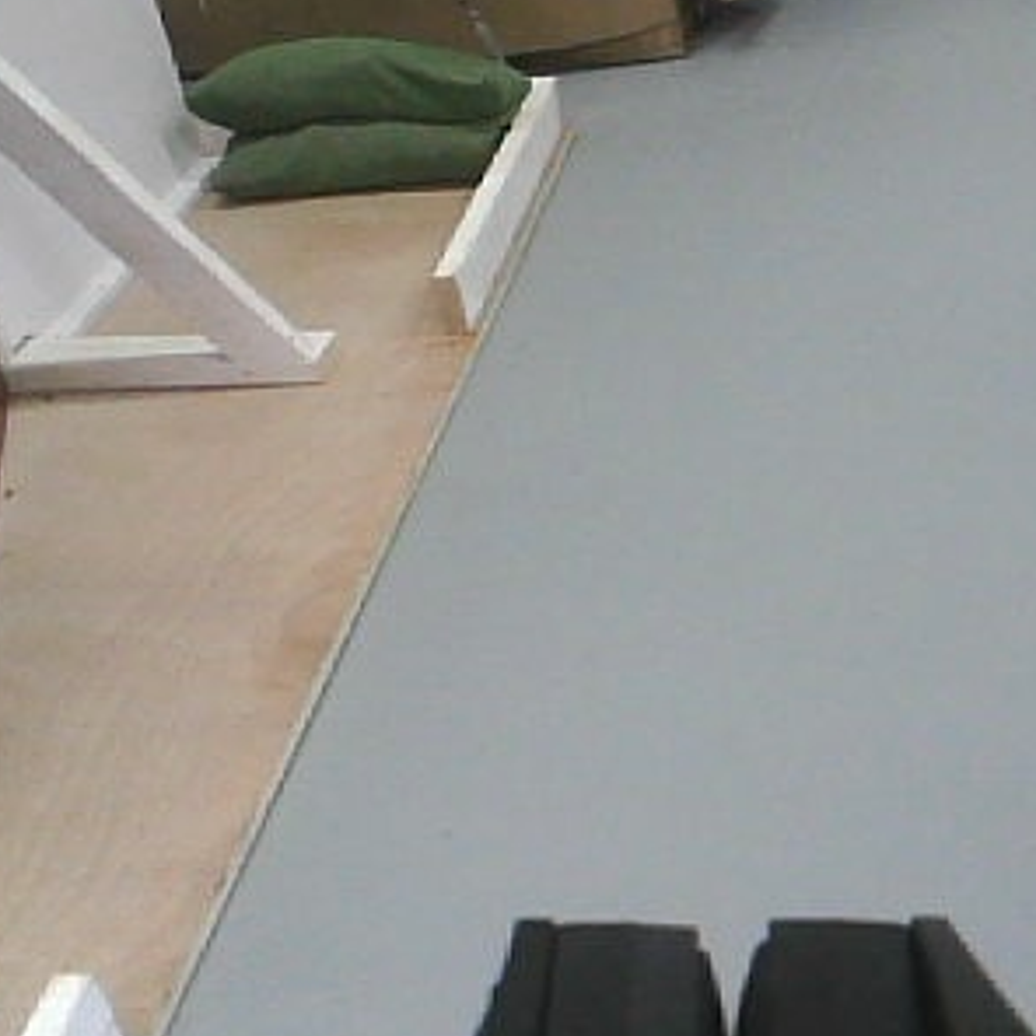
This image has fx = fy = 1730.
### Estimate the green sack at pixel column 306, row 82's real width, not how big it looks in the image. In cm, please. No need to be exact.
12 cm.

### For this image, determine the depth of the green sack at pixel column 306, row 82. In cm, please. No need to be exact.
248 cm.

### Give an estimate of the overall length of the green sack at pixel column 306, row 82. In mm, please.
474 mm.

